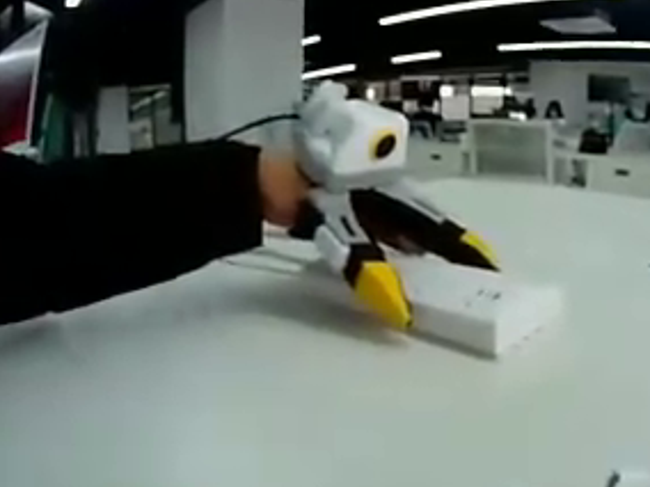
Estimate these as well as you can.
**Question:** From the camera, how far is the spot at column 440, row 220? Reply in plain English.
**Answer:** The depth is 41.3cm.

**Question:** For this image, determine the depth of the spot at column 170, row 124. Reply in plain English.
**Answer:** Roughly 558.5cm.

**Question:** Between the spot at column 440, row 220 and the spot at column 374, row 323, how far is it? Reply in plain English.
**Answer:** About 11.6cm apart.

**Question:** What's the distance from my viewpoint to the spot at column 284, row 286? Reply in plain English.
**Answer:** Somewhere near 47.2cm.

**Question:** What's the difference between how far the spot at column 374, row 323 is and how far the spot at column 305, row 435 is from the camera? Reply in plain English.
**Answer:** Around 12.8cm deeper.

